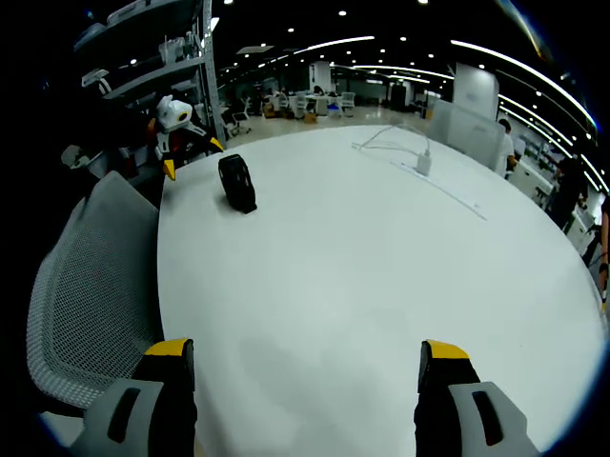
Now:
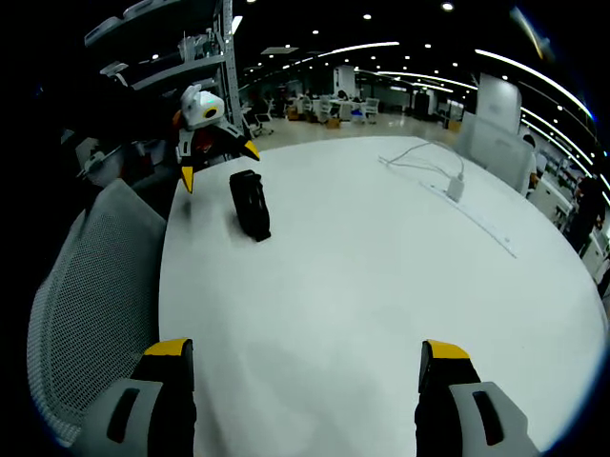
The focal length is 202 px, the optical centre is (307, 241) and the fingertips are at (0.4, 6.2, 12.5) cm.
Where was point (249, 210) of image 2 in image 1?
[237, 187]
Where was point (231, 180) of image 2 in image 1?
[219, 163]
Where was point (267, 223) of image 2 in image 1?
[253, 198]
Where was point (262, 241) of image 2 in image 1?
[250, 213]
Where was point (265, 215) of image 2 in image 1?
[251, 191]
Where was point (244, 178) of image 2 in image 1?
[231, 160]
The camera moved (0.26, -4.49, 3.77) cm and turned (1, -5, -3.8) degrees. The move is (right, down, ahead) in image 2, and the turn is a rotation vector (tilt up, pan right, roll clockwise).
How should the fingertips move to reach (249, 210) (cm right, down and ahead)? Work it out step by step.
Same point in image 1: (237, 187)
Lens distortion: too large to triangulate
Depth: about 28.5 cm
Right of the camera: about -8.6 cm
Down from the camera: about -4.5 cm
Offset = (right, down, depth) - fingertips = (-8.6, -4.5, 28.5) - (0.4, 6.2, 12.5) = (-9.0, -10.7, 16.0) cm
Between the fingers? no
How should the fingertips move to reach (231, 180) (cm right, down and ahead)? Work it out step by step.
Same point in image 1: (219, 163)
Lens distortion: too large to triangulate
Depth: about 29.4 cm
Right of the camera: about -12.2 cm
Down from the camera: about -9.7 cm
Offset = (right, down, depth) - fingertips = (-12.2, -9.7, 29.4) - (0.4, 6.2, 12.5) = (-12.6, -15.9, 16.9) cm
Between the fingers? no
